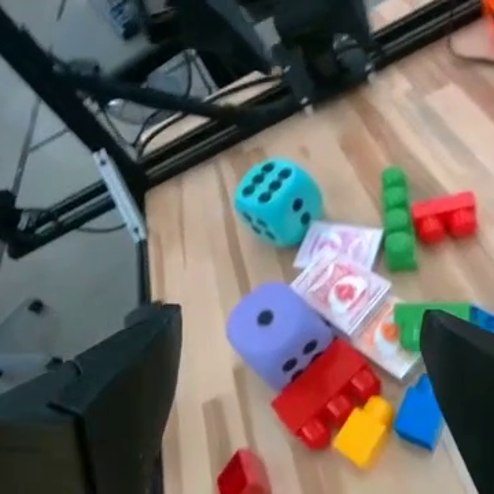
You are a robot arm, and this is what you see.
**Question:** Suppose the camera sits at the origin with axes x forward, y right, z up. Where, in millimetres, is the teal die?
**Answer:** (510, 19, 52)

